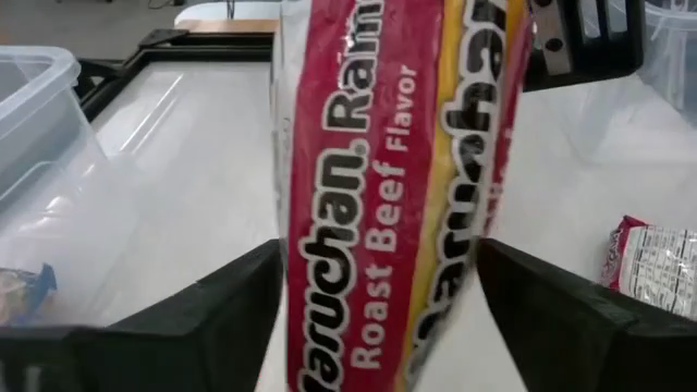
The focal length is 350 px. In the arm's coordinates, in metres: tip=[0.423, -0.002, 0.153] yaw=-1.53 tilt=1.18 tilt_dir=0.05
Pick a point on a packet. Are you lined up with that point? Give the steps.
Packet: pixel (398, 75)
Where the gripper would land if it went straight down: (383, 261)
Error right in the picture: about 0.001 m
Error up in the picture: about 0.005 m
Picture right, in the arm's axes = (cos(yaw), sin(yaw)) = (cos(-1.53), sin(-1.53)) = (0.041, -0.999)
Picture up, in the arm's axes = (-sin(yaw), cos(yaw)) = (0.999, 0.041)
Move = error right * picture right + error up * picture up = 0.001 * (0.041, -0.999) + 0.005 * (0.999, 0.041) = (0.005, -0.001) m
Goal = tip + move = (0.423, -0.002) + (0.005, -0.001) = (0.428, -0.003) m
Distance to move = sqrt(0.005^2 + (-0.001)^2) = 0.005 m
Lined up (within 0.02 m)? 0.005 < 0.02, so yes
